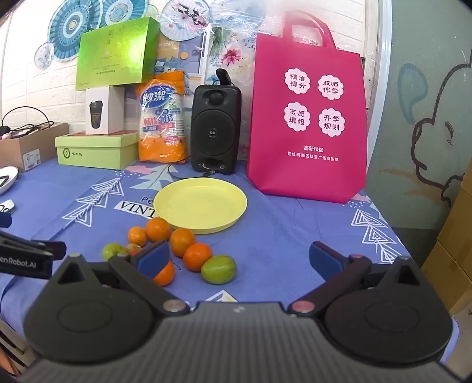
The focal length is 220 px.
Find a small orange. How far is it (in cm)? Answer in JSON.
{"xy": [197, 254], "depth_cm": 27.6}
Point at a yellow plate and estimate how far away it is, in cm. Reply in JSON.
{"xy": [200, 205], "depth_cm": 44.1}
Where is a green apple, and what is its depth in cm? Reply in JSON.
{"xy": [112, 249], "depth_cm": 25.9}
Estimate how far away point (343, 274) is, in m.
0.071
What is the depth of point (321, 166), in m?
0.492
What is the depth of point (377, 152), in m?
0.645
